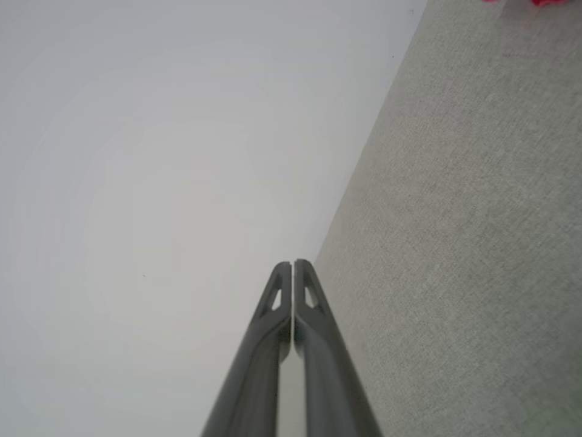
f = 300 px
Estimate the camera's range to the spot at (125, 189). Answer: 511 millimeters
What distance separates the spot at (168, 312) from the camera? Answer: 636 millimeters
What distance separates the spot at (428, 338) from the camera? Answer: 194 millimeters
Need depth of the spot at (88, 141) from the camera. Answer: 465 millimeters
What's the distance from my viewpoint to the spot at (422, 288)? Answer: 208 millimeters
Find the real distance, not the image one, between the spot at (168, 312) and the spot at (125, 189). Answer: 283 millimeters
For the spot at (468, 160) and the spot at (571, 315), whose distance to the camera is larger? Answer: the spot at (468, 160)
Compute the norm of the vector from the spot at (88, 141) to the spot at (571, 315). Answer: 581 millimeters
